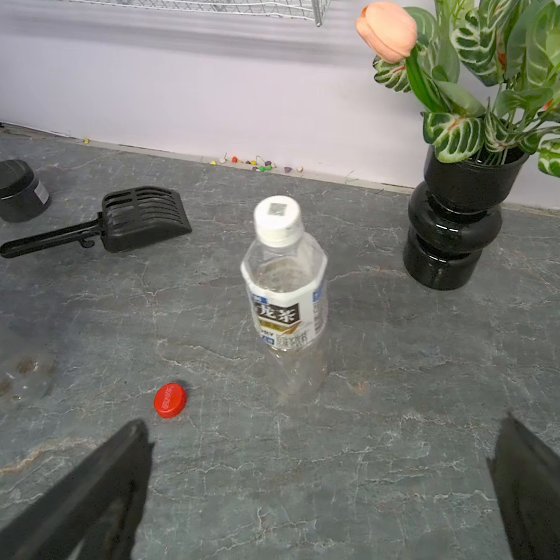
1. If I wanted my jaws lined up with the ridged red cap at x=171, y=400, how far would I slide sideways?
Options: 14.8cm to the right | 14.8cm to the left
14.8cm to the left
2. Left or right of the claw is the short bottle at x=286, y=295?
Options: left | right
left
3. What's the z-distance of the ridged red cap at x=171, y=400 from the camera?
Options: 35.2cm | 59.8cm
35.2cm
